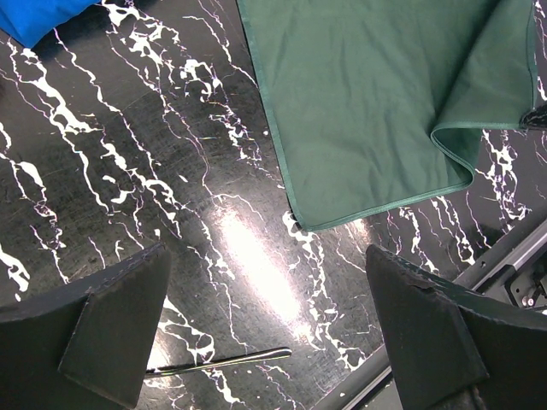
**Question:** The royal-blue cloth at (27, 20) is on the left or the right of the end effector?
**Answer:** left

**Question:** Give the along-axis distance from the fingertip plane to the royal-blue cloth.
**Answer:** 214 mm

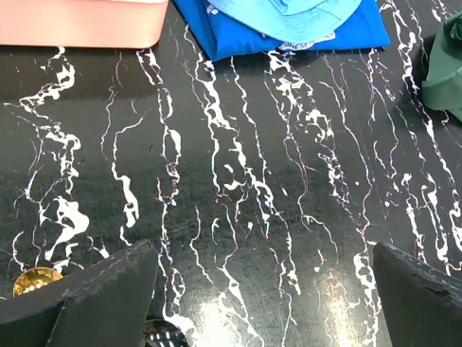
**Question:** The royal-blue cloth at (223, 37) is on the left or the right of the end effector?
**Answer:** left

**Question:** Give the along-axis distance from the fingertip plane to the royal-blue cloth at (223, 37).
**Answer:** 331 mm

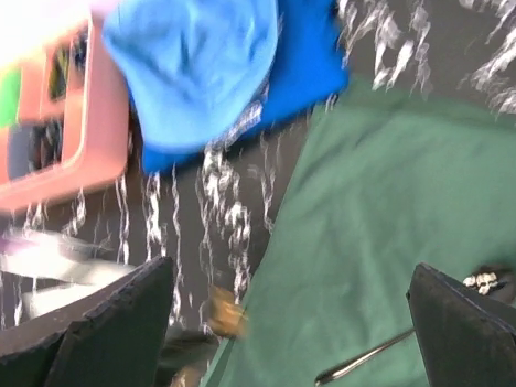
**Question:** The darker blue cloth at (307, 73) is on the left or the right of the end effector?
**Answer:** right

**Question:** Give the along-axis distance from the fingertip plane to the darker blue cloth at (307, 73).
**Answer:** 346 mm

